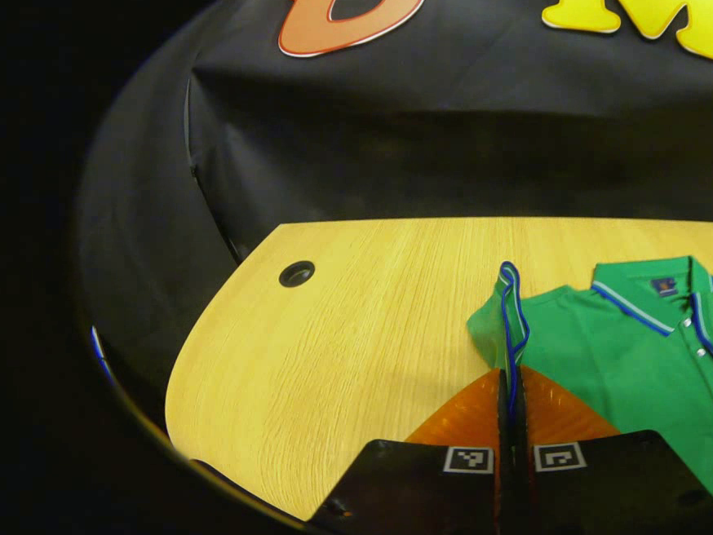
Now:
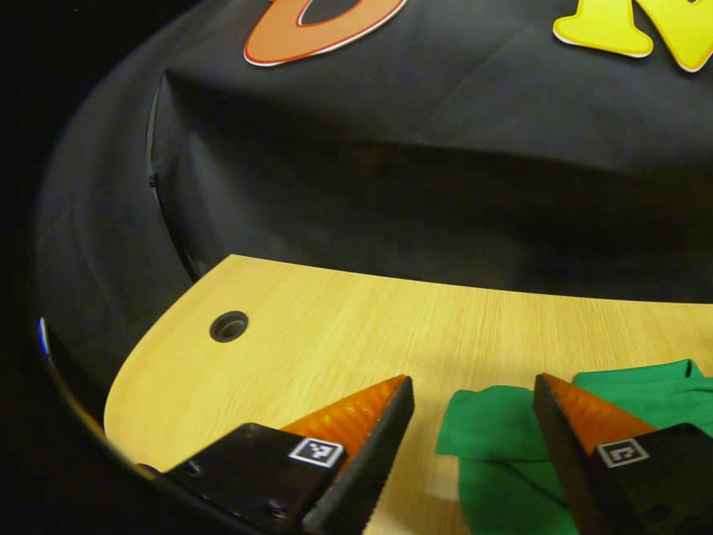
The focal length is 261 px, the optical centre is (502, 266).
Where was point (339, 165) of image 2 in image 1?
[377, 131]
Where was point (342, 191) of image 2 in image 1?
[379, 152]
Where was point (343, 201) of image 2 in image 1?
[380, 161]
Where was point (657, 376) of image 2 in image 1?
[667, 263]
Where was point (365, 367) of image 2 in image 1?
[427, 277]
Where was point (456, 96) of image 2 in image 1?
[474, 72]
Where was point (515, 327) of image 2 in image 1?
[544, 237]
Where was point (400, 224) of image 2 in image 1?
[434, 174]
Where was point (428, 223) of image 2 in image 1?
[458, 170]
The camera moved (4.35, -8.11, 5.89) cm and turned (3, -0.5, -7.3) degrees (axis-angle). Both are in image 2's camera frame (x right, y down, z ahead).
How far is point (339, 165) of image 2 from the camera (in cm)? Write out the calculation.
Match in image 1: (377, 131)
Lens distortion: too large to triangulate
Estimated depth: about 23.0 cm
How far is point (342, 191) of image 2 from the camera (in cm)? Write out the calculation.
Match in image 1: (379, 152)
Lens distortion: too large to triangulate
Estimated depth: about 25.0 cm
